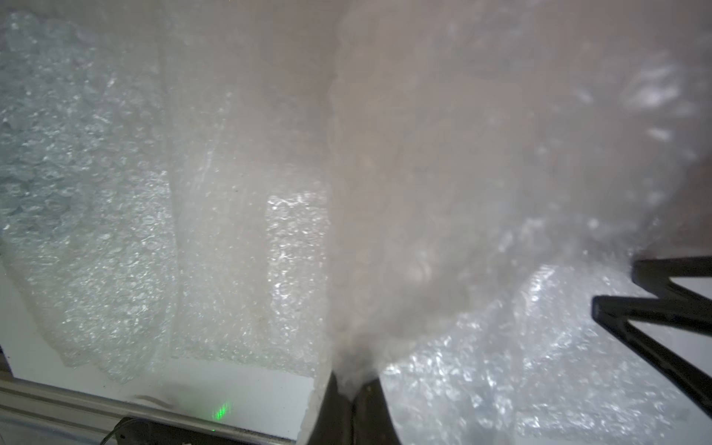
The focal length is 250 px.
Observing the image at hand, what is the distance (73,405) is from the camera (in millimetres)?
278

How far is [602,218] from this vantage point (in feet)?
0.495

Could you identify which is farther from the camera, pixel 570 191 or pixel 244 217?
pixel 244 217

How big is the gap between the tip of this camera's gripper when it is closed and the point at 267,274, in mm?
122

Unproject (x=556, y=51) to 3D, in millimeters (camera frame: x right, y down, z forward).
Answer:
(107, -84, 131)

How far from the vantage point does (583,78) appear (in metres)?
0.133

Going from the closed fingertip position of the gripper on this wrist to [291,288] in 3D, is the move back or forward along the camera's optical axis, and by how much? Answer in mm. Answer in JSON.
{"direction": "forward", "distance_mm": 101}

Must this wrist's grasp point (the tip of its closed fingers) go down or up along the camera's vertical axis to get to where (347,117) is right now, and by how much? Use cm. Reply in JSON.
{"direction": "up", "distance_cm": 11.0}

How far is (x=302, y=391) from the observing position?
0.231 m

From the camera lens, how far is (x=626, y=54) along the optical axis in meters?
0.128

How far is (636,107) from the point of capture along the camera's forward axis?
0.134m

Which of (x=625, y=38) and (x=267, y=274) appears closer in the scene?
(x=625, y=38)

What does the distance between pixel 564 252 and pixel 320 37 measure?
0.195 metres

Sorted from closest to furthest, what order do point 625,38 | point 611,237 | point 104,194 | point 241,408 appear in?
point 625,38 → point 611,237 → point 104,194 → point 241,408

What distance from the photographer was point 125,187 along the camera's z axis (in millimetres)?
188

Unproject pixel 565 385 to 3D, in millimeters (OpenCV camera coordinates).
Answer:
(159, 117, 187)

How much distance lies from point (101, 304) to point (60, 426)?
18.9 cm

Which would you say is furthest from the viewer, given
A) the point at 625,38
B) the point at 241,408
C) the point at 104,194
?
the point at 241,408

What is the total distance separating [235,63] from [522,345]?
0.262 metres

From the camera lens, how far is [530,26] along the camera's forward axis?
12.9 centimetres

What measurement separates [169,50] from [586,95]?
245 mm

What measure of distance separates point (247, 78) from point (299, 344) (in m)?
0.192

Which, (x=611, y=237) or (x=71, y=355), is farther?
(x=71, y=355)

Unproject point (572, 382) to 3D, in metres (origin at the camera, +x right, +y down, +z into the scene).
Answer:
(0.162, 0.113, 0.185)

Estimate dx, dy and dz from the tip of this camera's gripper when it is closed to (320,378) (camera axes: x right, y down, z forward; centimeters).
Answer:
(-3.1, 8.2, 12.8)

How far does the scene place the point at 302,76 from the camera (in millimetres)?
150

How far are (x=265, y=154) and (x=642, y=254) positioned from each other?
0.246m
